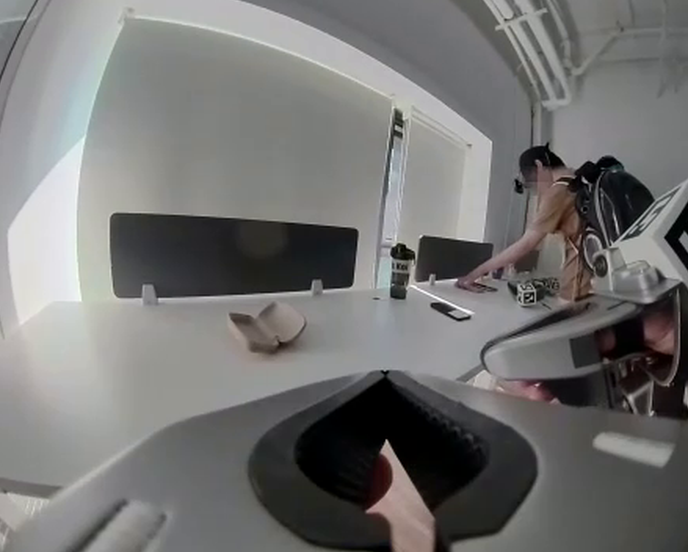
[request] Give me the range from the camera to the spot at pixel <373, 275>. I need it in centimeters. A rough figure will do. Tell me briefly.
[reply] 125cm or so.
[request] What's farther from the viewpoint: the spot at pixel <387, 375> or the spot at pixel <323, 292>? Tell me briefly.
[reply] I think the spot at pixel <323, 292>.
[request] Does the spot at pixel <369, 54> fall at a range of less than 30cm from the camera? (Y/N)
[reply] N.
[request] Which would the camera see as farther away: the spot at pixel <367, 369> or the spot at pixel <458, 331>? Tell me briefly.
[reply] I think the spot at pixel <458, 331>.
